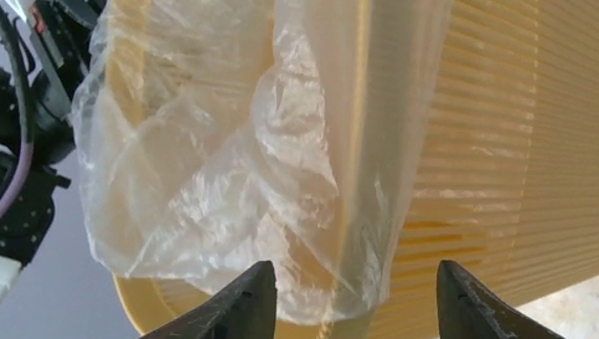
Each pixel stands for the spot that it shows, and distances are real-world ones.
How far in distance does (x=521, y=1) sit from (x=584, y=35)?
2.34 inches

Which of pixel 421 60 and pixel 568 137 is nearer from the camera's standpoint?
pixel 421 60

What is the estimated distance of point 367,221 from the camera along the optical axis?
0.156m

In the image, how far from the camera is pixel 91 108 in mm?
333

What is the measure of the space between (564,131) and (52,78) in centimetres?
34.9

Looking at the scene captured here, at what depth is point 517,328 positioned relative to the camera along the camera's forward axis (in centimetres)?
9.1

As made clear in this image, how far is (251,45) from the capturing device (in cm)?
33.3

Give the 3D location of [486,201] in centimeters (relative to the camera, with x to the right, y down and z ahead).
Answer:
(7.7, 1.3, 21.3)

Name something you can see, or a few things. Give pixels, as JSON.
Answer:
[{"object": "bag", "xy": [217, 142]}]

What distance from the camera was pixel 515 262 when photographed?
23.1cm

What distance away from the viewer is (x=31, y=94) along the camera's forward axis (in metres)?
0.442

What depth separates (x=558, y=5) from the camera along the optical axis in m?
0.232

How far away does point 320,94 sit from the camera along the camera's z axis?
0.164 m

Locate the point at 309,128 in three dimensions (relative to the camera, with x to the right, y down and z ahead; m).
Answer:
(0.004, -0.012, 0.167)

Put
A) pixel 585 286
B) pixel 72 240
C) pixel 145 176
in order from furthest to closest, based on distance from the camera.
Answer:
1. pixel 72 240
2. pixel 585 286
3. pixel 145 176

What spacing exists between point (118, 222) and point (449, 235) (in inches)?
6.76

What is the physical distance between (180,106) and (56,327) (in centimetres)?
62.7

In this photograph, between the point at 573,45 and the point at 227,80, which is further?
the point at 227,80
